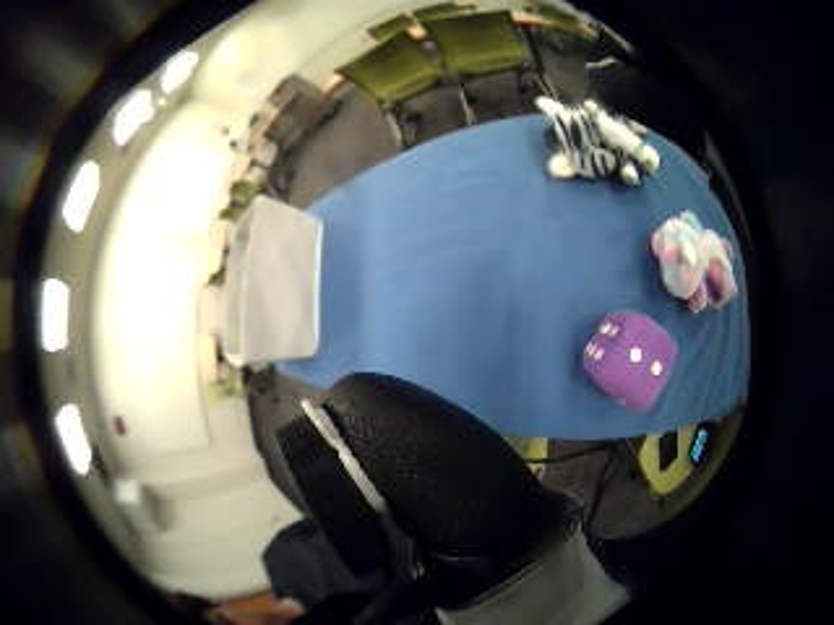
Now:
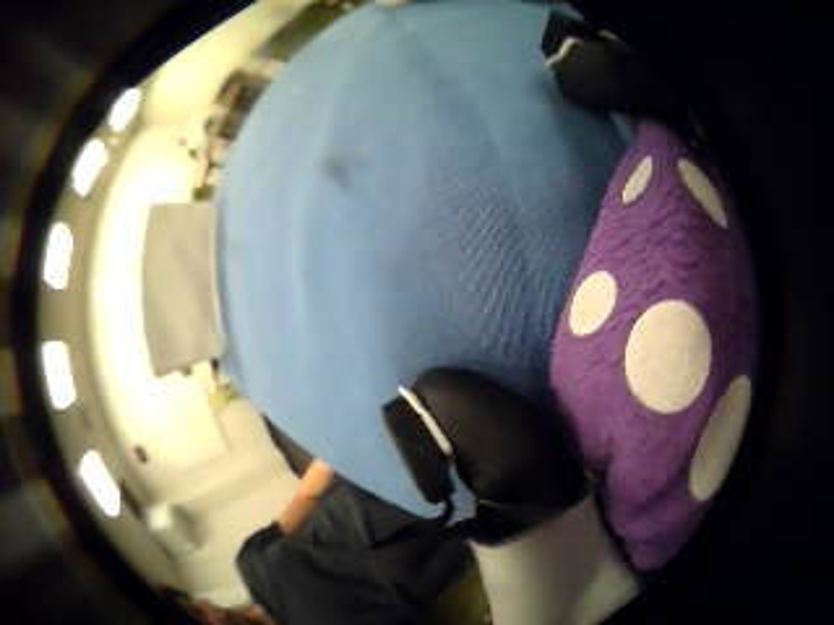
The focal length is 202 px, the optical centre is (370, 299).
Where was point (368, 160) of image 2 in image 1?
[531, 283]
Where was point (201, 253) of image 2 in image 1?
[313, 264]
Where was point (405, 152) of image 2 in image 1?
[545, 287]
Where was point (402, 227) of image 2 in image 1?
[540, 311]
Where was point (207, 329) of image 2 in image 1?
[311, 330]
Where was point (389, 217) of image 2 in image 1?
[536, 306]
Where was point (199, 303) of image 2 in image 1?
[308, 306]
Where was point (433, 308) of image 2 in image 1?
[546, 335]
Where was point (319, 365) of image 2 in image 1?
[489, 357]
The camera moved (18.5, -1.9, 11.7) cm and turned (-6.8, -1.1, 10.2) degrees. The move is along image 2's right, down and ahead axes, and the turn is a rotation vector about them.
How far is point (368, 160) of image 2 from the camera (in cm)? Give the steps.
In image 1: (531, 283)
Lens distortion: too large to triangulate
Depth ≈ 7.2 cm
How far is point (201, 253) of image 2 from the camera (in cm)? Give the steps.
In image 1: (313, 264)
Lens distortion: too large to triangulate
Depth ≈ 30.4 cm
